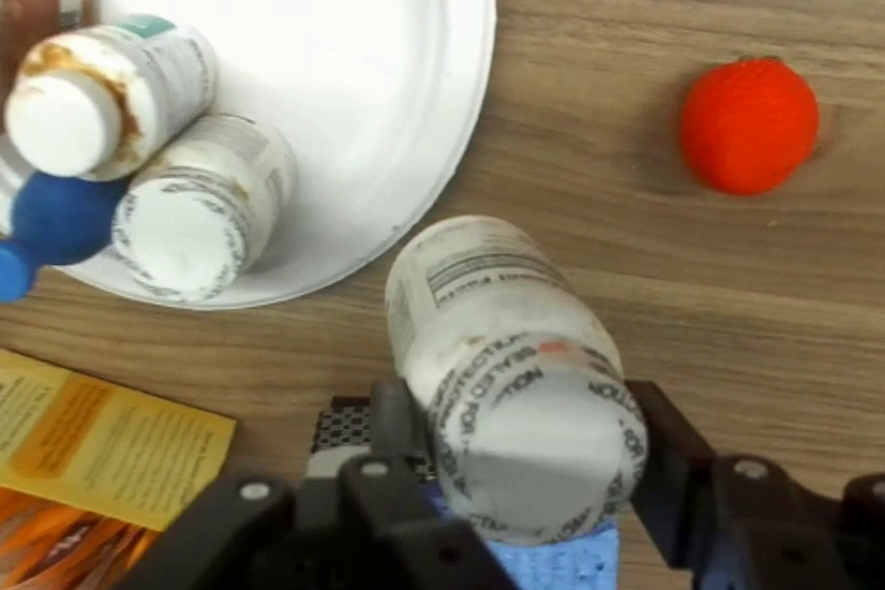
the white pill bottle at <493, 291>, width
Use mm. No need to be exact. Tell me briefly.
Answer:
The white pill bottle at <493, 291> has a width of 41mm.
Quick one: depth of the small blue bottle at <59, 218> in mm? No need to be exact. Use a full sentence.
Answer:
The camera is separated from the small blue bottle at <59, 218> by 232mm.
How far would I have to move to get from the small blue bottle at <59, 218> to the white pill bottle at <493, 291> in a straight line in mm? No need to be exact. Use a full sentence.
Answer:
The distance from the small blue bottle at <59, 218> to the white pill bottle at <493, 291> is 138mm.
